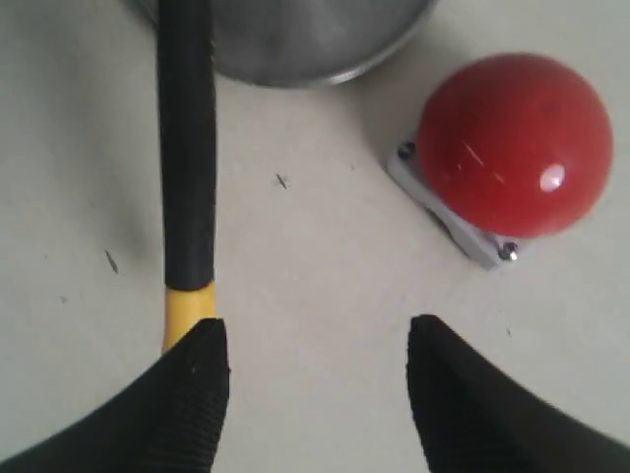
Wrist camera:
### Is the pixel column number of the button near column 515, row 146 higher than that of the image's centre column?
Yes.

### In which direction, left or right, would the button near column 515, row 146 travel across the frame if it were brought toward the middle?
Left.

